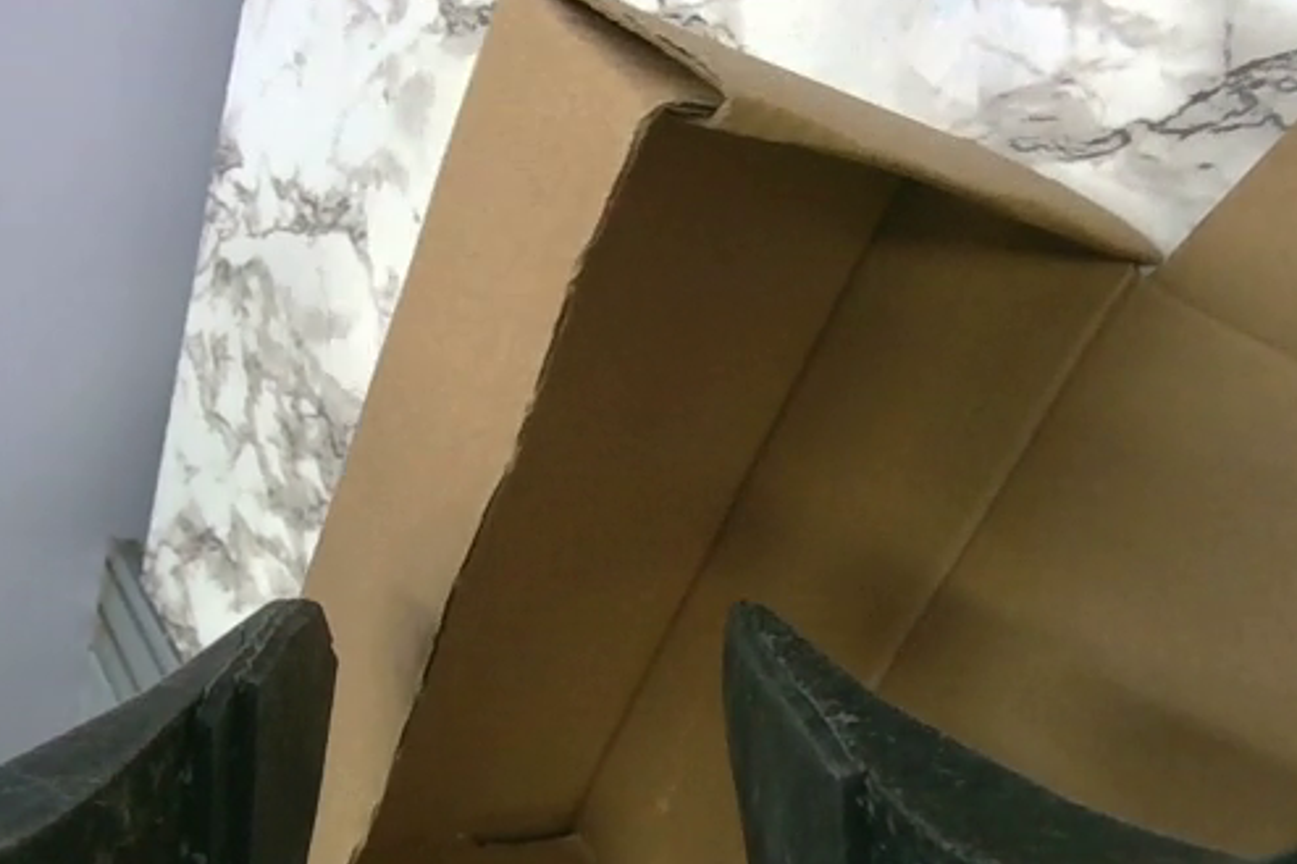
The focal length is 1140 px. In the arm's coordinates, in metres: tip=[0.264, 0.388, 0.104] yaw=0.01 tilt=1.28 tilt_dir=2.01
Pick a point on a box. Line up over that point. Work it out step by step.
Box: pixel (1209, 516)
Where the gripper would land: (946, 641)
Offset right in the picture ≈ 0.046 m
Offset up in the picture ≈ 0.016 m
Picture right, in the arm's axes = (cos(yaw), sin(yaw)) = (cos(0.01), sin(0.01)) = (1.000, 0.010)
Picture up, in the arm's axes = (-sin(yaw), cos(yaw)) = (-0.010, 1.000)
Move = offset right · picture right + offset up · picture up = 0.046 · (1.000, 0.010) + 0.016 · (-0.010, 1.000) = (0.046, 0.016) m
New position = tip + move = (0.264, 0.388) + (0.046, 0.016) = (0.310, 0.404) m
Length of the move = √(0.046² + 0.016²) = 0.049 m
Lined up before the move (within 0.02 m)? 0.049 ≥ 0.02, so no
